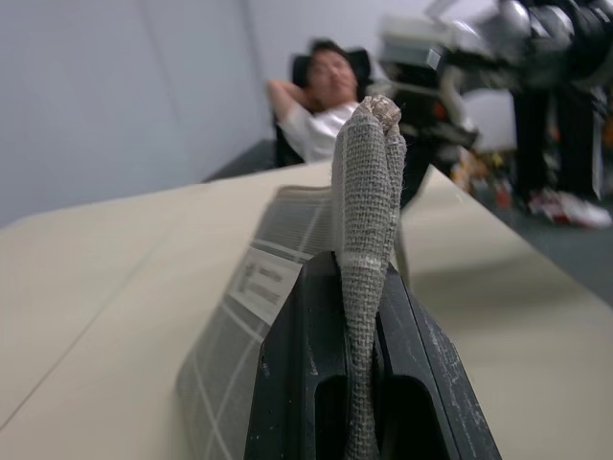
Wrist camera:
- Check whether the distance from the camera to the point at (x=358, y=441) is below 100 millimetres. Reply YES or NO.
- YES.
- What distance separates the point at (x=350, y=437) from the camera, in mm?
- ~62 millimetres.
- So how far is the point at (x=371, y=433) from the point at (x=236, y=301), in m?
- ~0.138 metres.
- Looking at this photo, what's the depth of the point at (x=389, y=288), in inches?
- ~2.9 inches.
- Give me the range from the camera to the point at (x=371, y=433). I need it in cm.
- ~6.3 centimetres.
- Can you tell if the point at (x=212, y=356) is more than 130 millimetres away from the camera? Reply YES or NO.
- YES.
